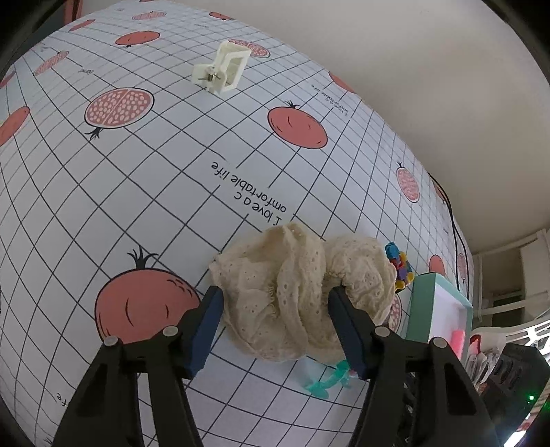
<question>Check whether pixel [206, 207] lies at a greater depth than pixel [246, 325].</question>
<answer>Yes.</answer>
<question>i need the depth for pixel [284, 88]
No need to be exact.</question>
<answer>8 inches.</answer>
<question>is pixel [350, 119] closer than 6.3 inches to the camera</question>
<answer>No.</answer>
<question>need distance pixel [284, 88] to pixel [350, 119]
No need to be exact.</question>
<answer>4 inches.</answer>
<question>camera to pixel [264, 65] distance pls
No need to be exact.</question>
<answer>9 inches.</answer>
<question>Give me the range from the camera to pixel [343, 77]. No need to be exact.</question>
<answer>13 inches.</answer>
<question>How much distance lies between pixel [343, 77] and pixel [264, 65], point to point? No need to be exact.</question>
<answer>9 inches.</answer>
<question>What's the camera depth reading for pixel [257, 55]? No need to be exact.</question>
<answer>9 inches.</answer>
